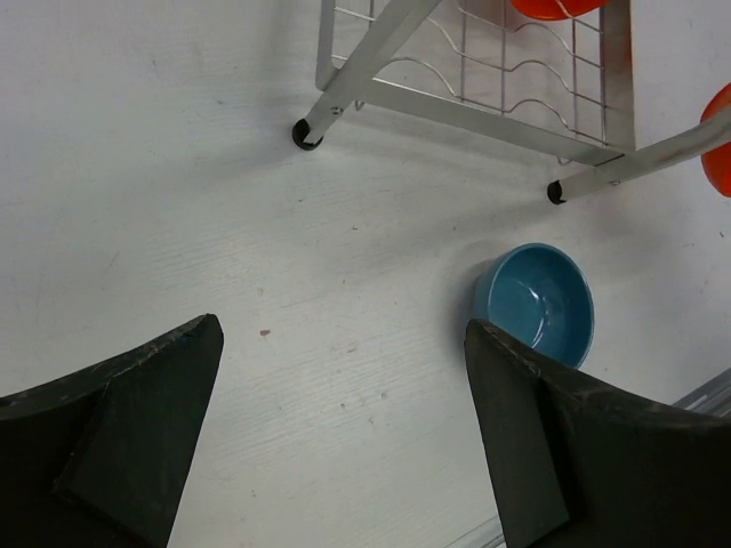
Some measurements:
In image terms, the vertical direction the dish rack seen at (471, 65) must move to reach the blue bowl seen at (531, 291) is down.
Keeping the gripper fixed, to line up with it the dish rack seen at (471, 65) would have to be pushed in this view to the left.
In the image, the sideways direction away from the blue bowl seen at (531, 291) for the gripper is left.
